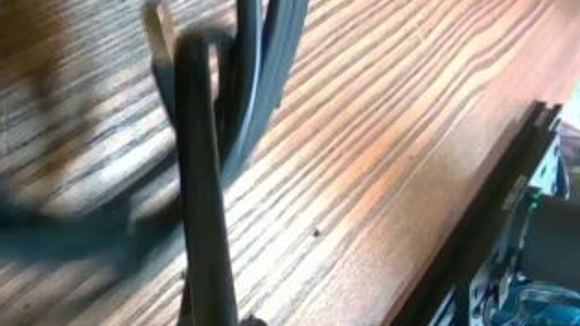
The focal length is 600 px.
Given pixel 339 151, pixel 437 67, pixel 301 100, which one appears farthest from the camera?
pixel 437 67

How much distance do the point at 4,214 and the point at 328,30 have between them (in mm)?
148

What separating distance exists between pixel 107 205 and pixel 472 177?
322 mm

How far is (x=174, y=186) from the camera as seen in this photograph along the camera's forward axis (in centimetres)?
18.4

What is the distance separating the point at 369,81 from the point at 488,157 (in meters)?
0.211

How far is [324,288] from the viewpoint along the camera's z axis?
0.283 metres

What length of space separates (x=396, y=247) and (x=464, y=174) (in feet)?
0.332

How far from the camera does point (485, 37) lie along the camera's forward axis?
0.398 metres

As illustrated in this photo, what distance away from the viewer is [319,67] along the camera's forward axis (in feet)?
0.783

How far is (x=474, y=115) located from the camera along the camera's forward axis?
1.339 feet

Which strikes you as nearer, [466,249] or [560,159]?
[466,249]

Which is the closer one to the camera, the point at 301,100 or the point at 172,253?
the point at 172,253

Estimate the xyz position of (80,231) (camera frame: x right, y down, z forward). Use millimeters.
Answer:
(-57, 18, 157)

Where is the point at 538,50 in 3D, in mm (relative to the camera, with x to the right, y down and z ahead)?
(204, -94, 513)

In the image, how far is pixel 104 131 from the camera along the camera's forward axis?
15.6 cm

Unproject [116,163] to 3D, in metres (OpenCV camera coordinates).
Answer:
(-0.048, 0.000, 0.162)

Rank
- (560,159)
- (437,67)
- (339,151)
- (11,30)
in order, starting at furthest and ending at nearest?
(560,159), (437,67), (339,151), (11,30)

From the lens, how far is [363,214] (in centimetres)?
30.1

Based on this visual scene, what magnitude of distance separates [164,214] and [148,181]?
1.4 cm

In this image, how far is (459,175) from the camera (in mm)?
409

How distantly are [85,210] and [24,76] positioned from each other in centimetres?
4.1

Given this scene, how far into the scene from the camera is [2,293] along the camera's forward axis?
141mm
